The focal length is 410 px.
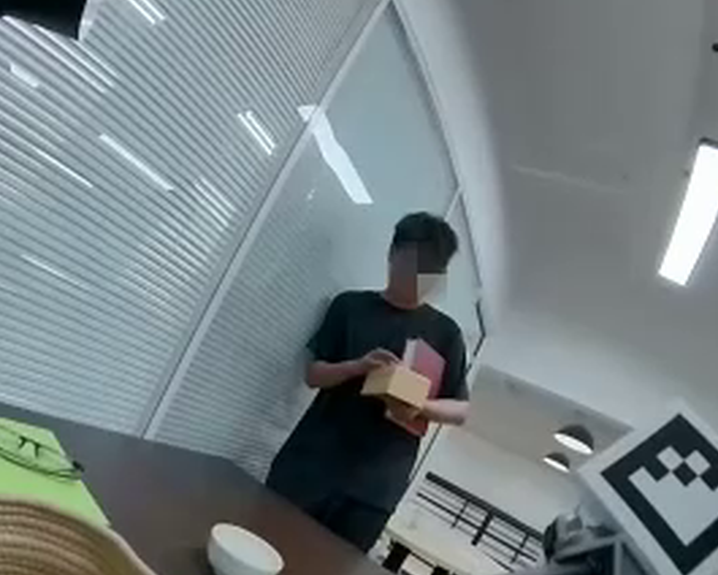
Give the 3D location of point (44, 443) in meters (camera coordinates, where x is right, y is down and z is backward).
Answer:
(-0.400, 0.184, -0.395)

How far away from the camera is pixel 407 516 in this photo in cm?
158.4

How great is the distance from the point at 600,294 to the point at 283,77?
12.308ft

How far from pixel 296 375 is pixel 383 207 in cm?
74.0

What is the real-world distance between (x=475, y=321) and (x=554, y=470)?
226.2cm

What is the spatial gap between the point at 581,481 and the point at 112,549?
0.901ft

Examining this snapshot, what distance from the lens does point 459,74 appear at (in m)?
2.082

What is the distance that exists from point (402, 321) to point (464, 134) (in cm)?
130.0

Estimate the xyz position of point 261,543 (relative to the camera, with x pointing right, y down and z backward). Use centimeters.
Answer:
(-11.1, 32.2, -44.0)

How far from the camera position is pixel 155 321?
875mm

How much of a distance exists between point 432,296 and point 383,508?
29.10 inches

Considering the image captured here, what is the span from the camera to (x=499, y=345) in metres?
3.954

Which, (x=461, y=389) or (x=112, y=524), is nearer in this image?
(x=112, y=524)

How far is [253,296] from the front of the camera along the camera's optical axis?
1.161m

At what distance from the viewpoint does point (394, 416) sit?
126.0cm

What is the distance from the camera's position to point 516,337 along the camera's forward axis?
12.980ft

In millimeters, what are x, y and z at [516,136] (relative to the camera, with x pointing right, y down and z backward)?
(1071, -1028, -2907)

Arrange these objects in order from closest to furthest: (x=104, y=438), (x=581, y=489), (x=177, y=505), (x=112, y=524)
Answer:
(x=581, y=489) → (x=112, y=524) → (x=177, y=505) → (x=104, y=438)

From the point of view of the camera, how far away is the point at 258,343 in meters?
1.222

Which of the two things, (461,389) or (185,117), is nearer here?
(185,117)

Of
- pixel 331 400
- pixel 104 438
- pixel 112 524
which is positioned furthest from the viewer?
pixel 331 400

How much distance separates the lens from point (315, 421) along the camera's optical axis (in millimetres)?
1307

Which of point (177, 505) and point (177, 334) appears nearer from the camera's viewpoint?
point (177, 505)
